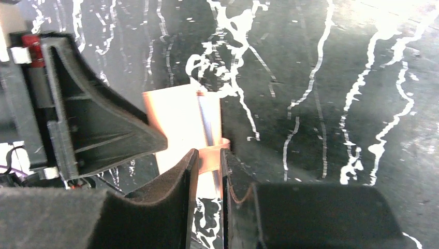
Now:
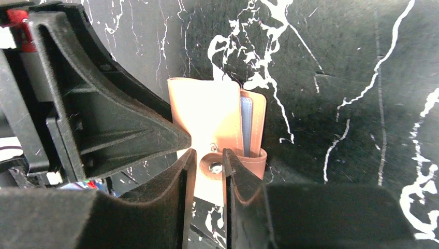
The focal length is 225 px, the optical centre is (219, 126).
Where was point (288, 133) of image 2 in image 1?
[254, 132]
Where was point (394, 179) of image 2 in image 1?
[334, 162]
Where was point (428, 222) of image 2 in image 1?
hidden
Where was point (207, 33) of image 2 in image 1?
[186, 53]
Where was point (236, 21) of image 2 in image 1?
[208, 43]
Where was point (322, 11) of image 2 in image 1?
[271, 36]
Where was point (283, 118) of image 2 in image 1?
[248, 119]
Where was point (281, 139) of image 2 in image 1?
[249, 138]
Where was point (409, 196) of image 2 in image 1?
[346, 174]
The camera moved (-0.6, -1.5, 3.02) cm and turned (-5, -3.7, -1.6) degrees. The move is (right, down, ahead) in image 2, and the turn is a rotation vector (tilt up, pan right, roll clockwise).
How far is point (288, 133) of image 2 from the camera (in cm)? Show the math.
Match in image 1: (254, 132)
Lens distortion: small
Without the rotation = (254, 132) rotated by (5, 3.7, 1.6) degrees = (269, 113)
Shift in y = 113 - 133 = -20 px
Pixels from centre = 113 - 126 = -13 px
Depth = (focal length · move down - pixels from centre · move ahead) / shift = (225 · (-1.5) - (-13) · 3.02) / (-20) = (-337.5 - (-39.26)) / (-20) = -298.24 / (-20) = 14.9 cm
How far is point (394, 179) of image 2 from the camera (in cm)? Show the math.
Match in image 1: (334, 162)
Lens distortion: small
Without the rotation = (334, 162) rotated by (5, 3.7, 1.6) degrees = (351, 146)
Shift in x = 351 - 394 = -43 px
Pixels from centre = 351 - 219 = 132 px
Depth = (focal length · move right - pixels from centre · move ahead) / shift = (225 · (-0.6) - 132 · 3.02) / (-43) = (-135 - 398.64) / (-43) = -533.64 / (-43) = 12.4 cm
